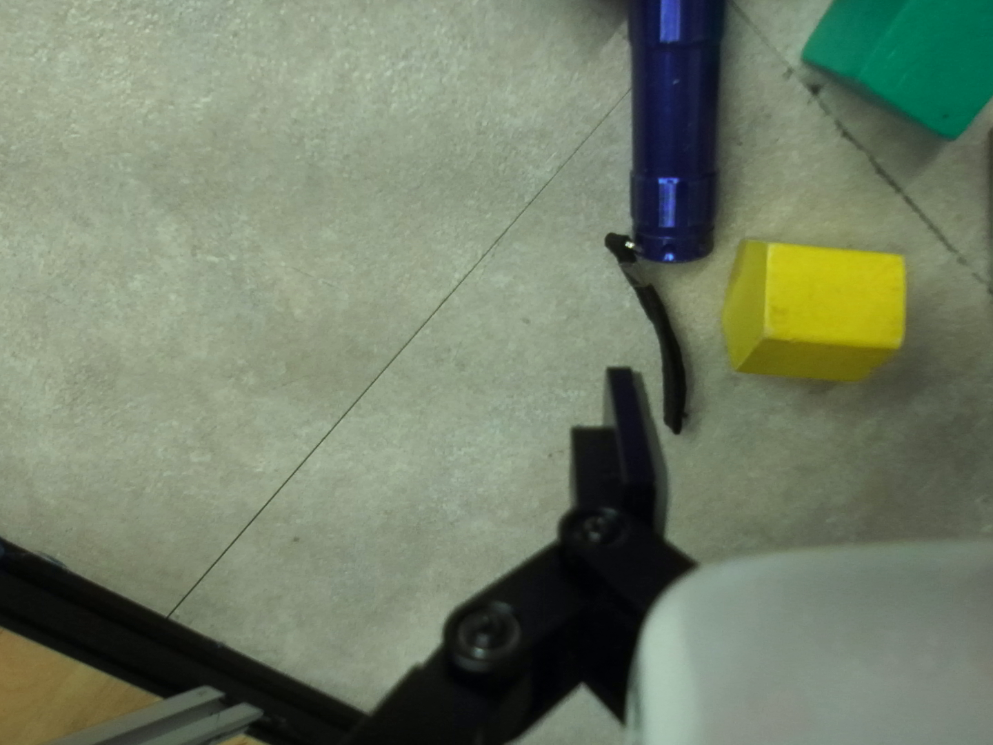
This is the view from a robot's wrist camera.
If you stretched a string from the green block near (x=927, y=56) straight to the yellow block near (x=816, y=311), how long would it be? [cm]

About 6.7 centimeters

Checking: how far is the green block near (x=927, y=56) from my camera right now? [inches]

About 6.6 inches

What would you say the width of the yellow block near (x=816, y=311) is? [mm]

About 51 millimeters

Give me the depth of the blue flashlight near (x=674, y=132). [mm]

About 192 millimeters

